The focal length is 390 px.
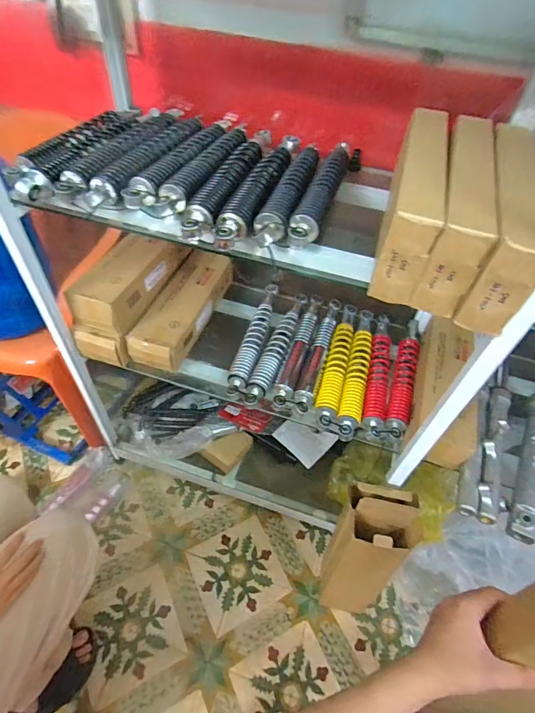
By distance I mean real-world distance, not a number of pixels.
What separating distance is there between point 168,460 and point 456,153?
979 millimetres

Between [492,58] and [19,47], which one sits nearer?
[492,58]

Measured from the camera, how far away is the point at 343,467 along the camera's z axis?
3.519 feet

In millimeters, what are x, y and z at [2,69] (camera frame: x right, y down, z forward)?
(-508, -551, 740)

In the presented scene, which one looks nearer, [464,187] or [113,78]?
[464,187]

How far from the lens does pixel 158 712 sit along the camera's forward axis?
82.5cm

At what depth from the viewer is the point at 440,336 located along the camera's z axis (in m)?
0.829

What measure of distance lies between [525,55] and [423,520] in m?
0.879

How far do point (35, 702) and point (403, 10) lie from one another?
142.7cm

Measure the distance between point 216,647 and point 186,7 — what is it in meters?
1.367

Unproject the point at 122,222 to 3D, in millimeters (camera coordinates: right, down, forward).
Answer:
(-223, -205, 592)

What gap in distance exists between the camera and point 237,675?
876 mm

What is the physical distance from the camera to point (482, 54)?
0.609m

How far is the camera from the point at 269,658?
0.897m

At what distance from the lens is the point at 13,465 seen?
45.76 inches

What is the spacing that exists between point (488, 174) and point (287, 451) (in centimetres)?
82.4

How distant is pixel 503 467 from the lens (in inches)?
27.79

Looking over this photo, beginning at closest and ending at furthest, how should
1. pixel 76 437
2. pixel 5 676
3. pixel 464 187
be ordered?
pixel 464 187
pixel 5 676
pixel 76 437

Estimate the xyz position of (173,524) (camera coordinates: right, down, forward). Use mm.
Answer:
(-258, 461, 1058)

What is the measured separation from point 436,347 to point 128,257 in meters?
0.680

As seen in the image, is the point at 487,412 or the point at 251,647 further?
the point at 251,647

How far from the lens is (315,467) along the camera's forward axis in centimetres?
107.8

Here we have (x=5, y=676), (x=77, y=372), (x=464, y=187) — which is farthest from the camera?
(x=77, y=372)
